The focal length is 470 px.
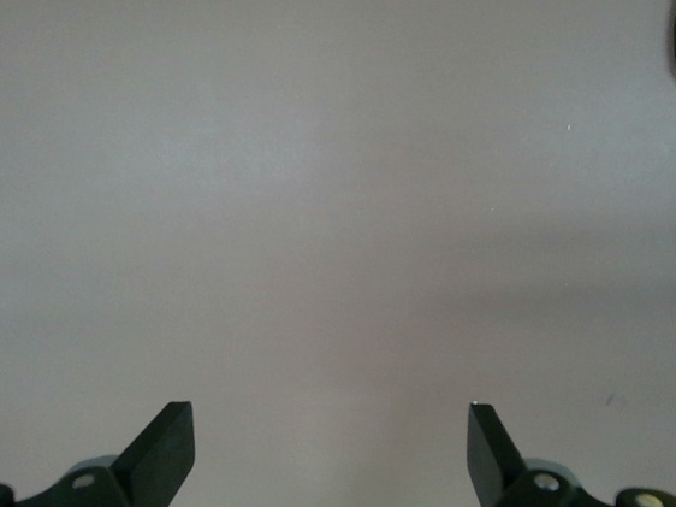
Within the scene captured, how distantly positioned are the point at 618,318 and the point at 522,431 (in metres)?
0.208

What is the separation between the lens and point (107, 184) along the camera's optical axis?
2.155ft

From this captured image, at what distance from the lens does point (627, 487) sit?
25.49 inches

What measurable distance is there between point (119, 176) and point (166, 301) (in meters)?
0.184

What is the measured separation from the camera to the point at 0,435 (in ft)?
2.404

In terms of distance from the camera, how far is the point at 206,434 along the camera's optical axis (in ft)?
2.295

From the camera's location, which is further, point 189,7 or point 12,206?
point 12,206

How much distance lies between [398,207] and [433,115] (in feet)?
0.418

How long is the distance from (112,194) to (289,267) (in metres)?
0.266

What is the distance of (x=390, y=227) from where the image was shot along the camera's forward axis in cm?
62.5

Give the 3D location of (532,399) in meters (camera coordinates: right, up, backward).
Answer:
(0.274, -0.206, -0.642)

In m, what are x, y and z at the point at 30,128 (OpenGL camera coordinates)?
(-0.421, 0.172, -0.655)

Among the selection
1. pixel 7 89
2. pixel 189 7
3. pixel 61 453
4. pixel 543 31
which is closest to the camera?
pixel 543 31

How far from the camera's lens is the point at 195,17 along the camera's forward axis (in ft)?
2.007

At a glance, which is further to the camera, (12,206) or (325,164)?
(12,206)

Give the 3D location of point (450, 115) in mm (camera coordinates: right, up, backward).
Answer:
(146, 179, -597)

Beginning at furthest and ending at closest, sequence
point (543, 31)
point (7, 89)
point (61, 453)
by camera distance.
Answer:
1. point (61, 453)
2. point (7, 89)
3. point (543, 31)

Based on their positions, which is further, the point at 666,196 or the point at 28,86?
the point at 28,86

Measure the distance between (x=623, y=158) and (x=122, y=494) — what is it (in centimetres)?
65.9

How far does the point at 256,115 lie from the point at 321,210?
151mm

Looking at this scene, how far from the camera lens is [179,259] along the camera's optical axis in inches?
26.08

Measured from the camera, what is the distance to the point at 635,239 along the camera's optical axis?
597 millimetres

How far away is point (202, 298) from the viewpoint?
0.668 meters
